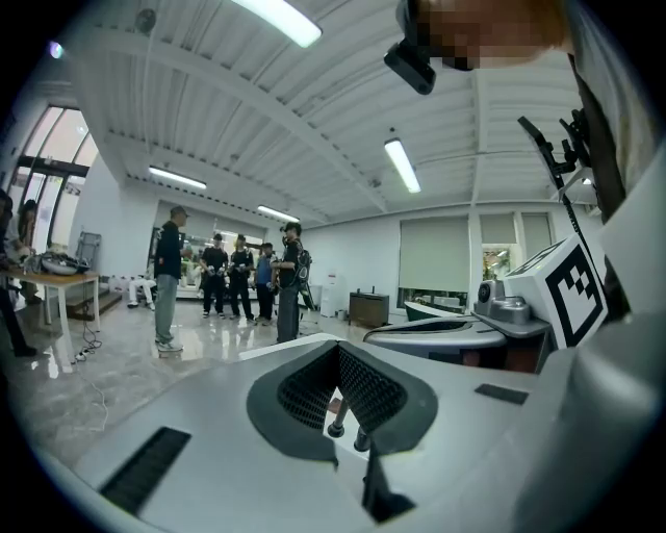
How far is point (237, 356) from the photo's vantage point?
1562 millimetres

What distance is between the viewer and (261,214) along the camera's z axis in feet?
15.59

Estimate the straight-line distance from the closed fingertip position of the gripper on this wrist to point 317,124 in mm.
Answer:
2336

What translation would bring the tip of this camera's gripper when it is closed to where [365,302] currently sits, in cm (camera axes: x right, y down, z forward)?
(63.9, 73.6, 311.5)

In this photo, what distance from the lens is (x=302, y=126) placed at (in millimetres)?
1513

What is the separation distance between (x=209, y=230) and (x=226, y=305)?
2.22 meters

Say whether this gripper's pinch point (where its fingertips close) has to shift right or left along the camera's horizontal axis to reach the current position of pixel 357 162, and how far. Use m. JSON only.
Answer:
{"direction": "right", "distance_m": 0.355}

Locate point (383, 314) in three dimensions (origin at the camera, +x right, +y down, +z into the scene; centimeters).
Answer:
(98.4, 101.7, 304.5)

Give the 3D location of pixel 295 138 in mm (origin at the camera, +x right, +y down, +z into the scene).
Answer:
(-556, -1760, 1828)

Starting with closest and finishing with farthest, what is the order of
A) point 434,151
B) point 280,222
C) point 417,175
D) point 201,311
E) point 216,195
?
point 434,151, point 417,175, point 201,311, point 216,195, point 280,222

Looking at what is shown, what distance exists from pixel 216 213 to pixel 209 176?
1.86 m

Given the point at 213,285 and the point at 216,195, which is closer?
the point at 213,285

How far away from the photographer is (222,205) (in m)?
3.85

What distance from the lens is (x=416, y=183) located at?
2.10 m

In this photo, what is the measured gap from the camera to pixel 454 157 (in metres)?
1.55

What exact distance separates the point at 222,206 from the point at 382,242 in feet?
15.02

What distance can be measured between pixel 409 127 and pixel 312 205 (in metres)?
2.95

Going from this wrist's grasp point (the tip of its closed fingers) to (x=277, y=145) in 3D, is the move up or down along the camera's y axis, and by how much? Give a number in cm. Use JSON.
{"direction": "up", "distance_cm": 183.2}

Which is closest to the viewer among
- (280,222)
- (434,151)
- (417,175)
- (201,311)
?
(434,151)

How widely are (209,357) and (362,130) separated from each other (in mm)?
3281

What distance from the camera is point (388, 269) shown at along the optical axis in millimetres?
3620

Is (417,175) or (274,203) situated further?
(274,203)

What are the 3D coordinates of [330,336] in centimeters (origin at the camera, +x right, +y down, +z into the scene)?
(-3.7, 59.1, 122.6)

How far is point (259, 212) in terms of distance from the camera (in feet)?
15.02

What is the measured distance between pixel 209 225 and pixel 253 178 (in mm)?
2287

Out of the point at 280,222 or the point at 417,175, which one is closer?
the point at 417,175

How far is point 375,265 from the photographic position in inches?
150.46
